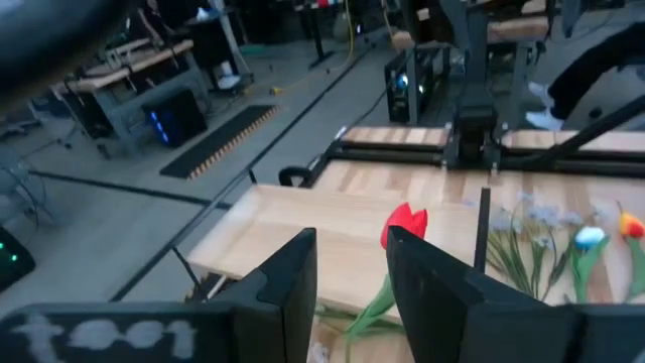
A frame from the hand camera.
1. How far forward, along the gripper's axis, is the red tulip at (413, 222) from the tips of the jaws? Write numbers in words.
fifteen centimetres
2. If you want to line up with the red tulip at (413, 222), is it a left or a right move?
right
